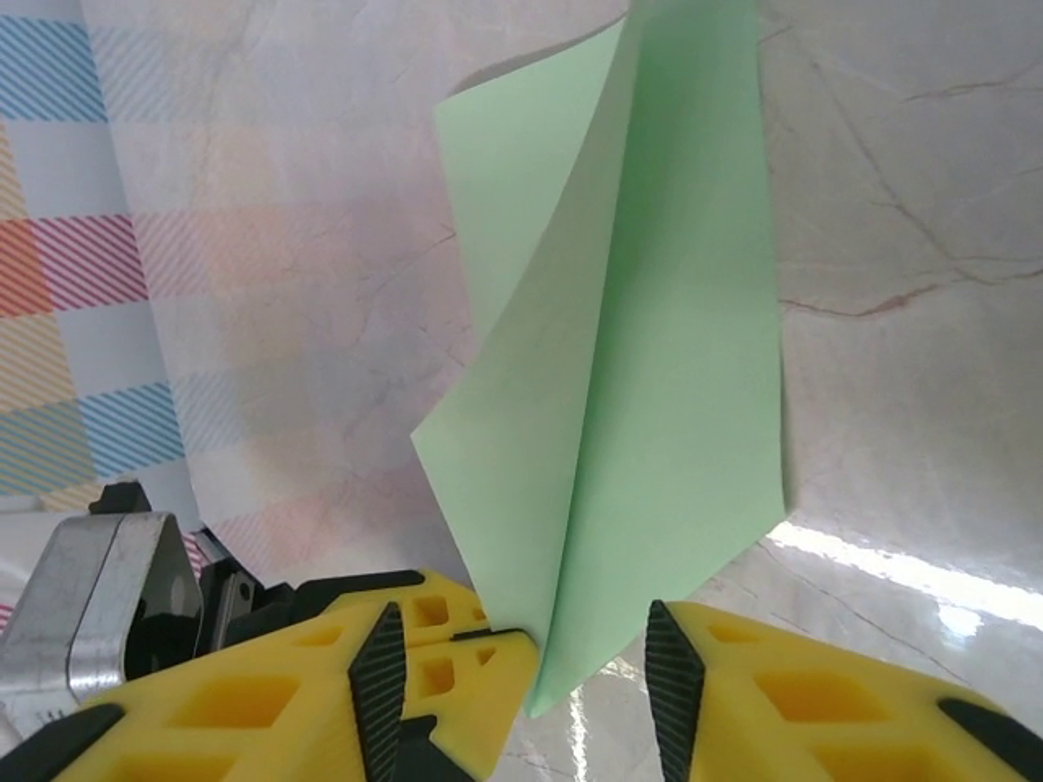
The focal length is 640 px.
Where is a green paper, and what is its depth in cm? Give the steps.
Pixel: (603, 452)
Opposite edges: (573, 48), (614, 653)
Size in pixels = √((614 - 573)² + (653 - 48)²) = 606 px
True size ≈ 15.6 cm
Distance from the camera = focal length · true size / size in pixels = 640 · 15.6 / 606 = 16.5 cm
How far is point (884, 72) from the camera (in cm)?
9.8
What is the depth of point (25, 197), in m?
0.581
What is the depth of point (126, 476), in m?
0.659
